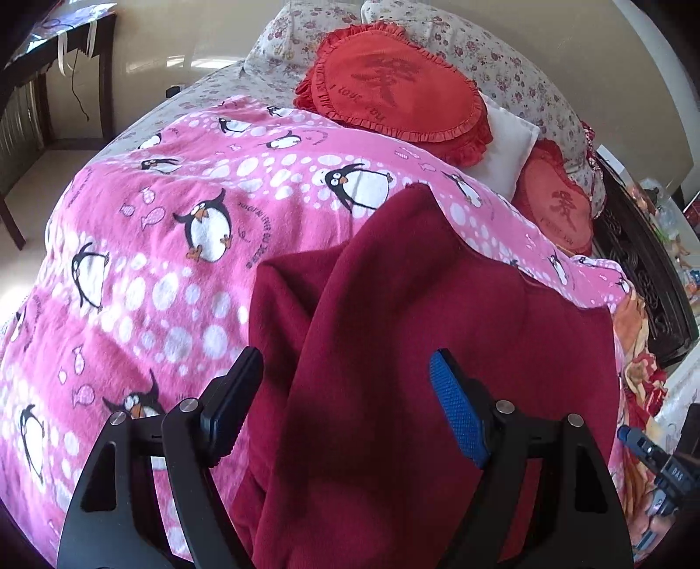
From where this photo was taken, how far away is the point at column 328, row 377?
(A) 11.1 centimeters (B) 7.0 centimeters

A

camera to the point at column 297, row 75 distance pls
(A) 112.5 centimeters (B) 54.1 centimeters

B

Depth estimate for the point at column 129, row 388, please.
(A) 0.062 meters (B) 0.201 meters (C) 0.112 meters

C

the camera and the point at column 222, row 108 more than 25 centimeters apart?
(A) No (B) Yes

B

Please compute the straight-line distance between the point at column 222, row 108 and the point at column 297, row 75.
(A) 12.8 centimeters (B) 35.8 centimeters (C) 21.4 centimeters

B

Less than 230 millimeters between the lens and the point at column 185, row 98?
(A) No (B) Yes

A

